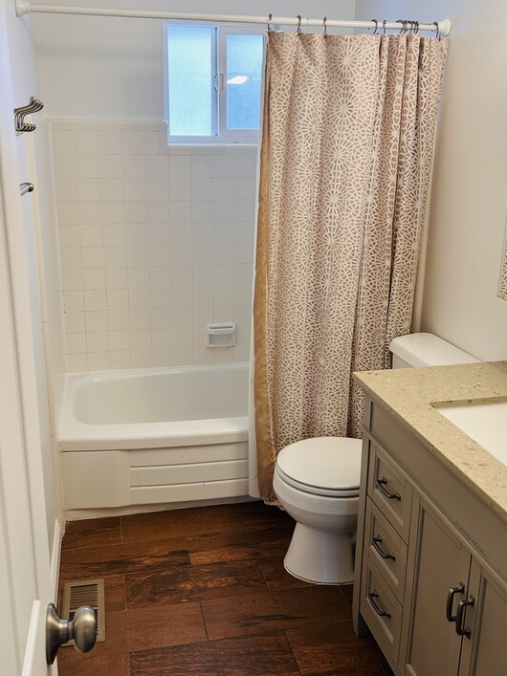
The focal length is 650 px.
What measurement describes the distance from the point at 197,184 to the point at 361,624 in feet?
7.20

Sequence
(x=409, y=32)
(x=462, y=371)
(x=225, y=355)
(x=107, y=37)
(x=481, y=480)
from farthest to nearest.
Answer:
(x=225, y=355), (x=107, y=37), (x=409, y=32), (x=462, y=371), (x=481, y=480)

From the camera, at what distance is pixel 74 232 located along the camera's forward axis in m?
3.27

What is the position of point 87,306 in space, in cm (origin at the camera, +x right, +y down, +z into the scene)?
(-87, -17, 339)

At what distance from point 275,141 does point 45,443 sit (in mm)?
1453

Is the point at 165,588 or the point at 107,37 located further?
the point at 107,37

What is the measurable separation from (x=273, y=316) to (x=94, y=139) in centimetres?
134

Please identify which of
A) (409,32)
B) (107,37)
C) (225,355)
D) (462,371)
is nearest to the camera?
(462,371)

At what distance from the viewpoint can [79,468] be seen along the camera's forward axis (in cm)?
280

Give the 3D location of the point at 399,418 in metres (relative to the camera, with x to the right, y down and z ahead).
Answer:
(0.40, 0.22, 1.80)

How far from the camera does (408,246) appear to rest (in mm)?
2653

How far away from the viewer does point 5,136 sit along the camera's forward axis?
73 cm

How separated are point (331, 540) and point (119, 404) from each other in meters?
1.47

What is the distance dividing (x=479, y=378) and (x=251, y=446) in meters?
1.12

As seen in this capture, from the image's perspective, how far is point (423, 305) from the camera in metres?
2.78

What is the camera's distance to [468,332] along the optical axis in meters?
2.48

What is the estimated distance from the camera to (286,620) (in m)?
2.34

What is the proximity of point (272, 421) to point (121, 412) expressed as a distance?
41.8 inches

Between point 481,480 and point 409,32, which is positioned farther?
point 409,32

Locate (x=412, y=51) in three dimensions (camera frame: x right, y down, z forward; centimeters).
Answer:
(60, -109, 243)

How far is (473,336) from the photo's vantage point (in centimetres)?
245

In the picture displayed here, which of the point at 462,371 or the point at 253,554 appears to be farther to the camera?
the point at 253,554

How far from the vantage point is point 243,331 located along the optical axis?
371 centimetres
